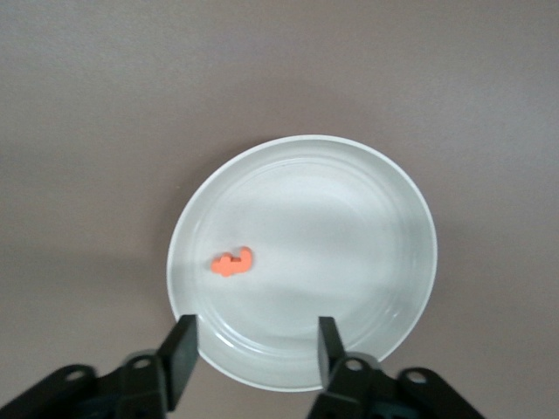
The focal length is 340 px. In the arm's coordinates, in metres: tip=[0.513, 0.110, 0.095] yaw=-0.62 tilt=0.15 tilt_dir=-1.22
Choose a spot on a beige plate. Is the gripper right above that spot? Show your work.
Beige plate: pixel (349, 218)
Spot straight below the gripper: (250, 266)
Error right in the image ≈ 0.076 m
Error up in the image ≈ 0.032 m
Image right, in the arm's axes = (cos(yaw), sin(yaw)) = (cos(-0.62), sin(-0.62)) = (0.814, -0.581)
Image up, in the arm's axes = (-sin(yaw), cos(yaw)) = (0.581, 0.814)
Move = error right * image right + error up * image up = 0.076 * (0.814, -0.581) + 0.032 * (0.581, 0.814) = (0.080, -0.018) m
New position = tip + move = (0.513, 0.110) + (0.080, -0.018) = (0.593, 0.092) m
Length of the move = sqrt(0.080^2 + (-0.018)^2) = 0.082 m
Lined up (within 0.02 m)? 0.082 >= 0.02, so no
